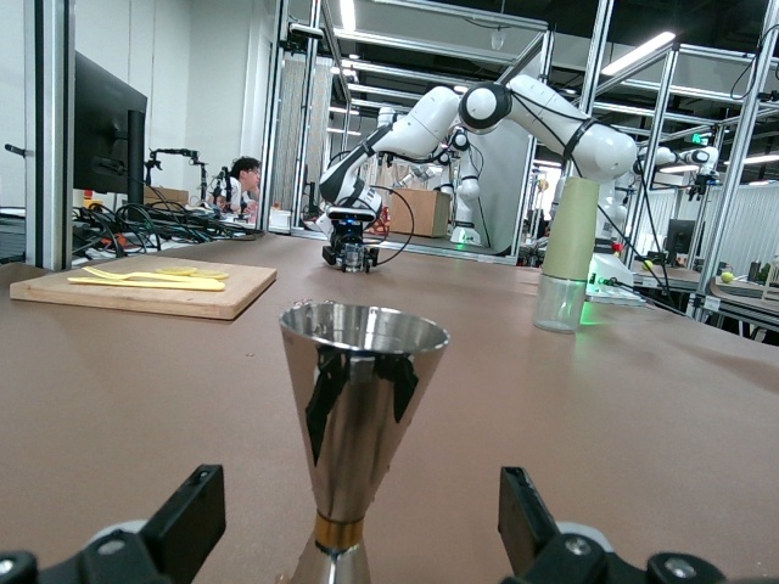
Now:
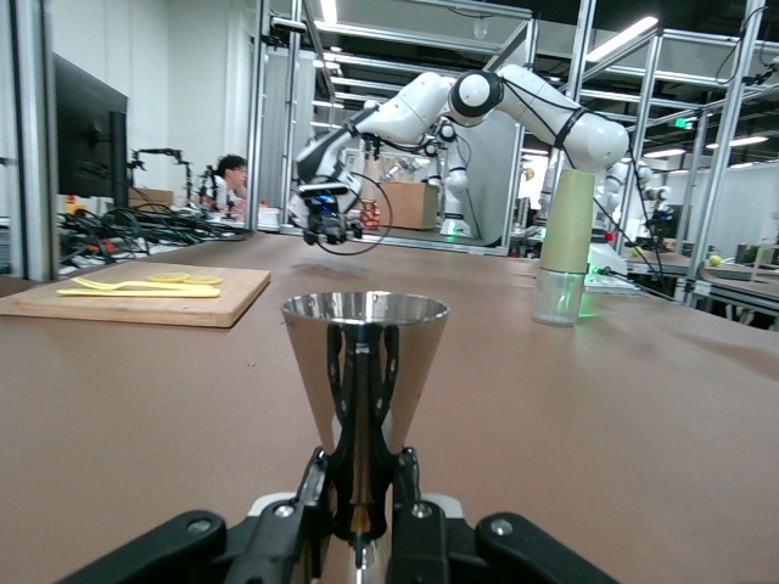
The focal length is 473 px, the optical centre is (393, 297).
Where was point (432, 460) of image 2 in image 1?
[417, 449]
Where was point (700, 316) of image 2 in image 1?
[704, 329]
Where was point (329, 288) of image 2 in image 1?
[333, 291]
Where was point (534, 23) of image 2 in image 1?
[550, 35]
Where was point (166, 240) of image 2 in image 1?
[177, 237]
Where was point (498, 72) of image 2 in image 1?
[508, 84]
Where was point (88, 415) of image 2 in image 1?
[88, 393]
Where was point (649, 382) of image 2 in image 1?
[643, 389]
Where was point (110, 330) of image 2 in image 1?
[116, 317]
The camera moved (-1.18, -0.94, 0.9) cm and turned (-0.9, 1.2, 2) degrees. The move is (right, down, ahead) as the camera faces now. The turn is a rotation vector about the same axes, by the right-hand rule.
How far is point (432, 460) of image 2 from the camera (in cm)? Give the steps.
In image 1: (417, 449)
Lens distortion: small
With the camera's turn undone = (417, 449) rotated by (0.9, -1.2, -2) degrees = (412, 440)
Parallax in x = 412 - 432 = -20 px
Pixels from centre = 412 - 393 = 19 px
Depth = (focal length * move right - pixels from centre * move ahead) / parallax = (473 * (-1.18) - 19 * 0.9) / (-20) = (-558.14 - 17.1) / (-20) = -575.24 / (-20) = 28.8 cm
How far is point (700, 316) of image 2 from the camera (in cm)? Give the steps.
In image 1: (704, 329)
Lens distortion: small
With the camera's turn undone = (704, 329) rotated by (0.9, -1.2, -2) degrees = (691, 311)
Parallax in x = 691 - 700 = -9 px, too small to triangulate
Estimated depth ≈ 92.2 cm
